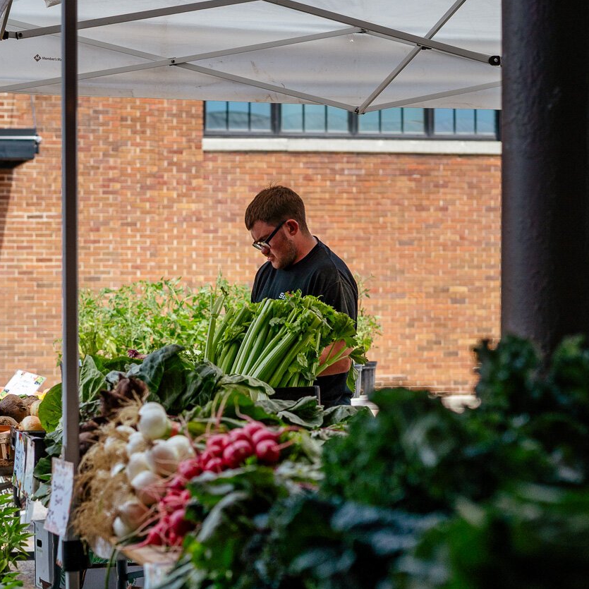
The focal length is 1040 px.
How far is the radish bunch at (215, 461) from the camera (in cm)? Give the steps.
Edge pixels: (142, 544), (277, 429)
True size ~ 40.2 cm
Apparent size = sqrt((277 - 142)**2 + (544 - 429)**2) = 177 px
Depth = focal length * true size / apparent size = 1040 * 40.2 / 177 = 236.2 cm
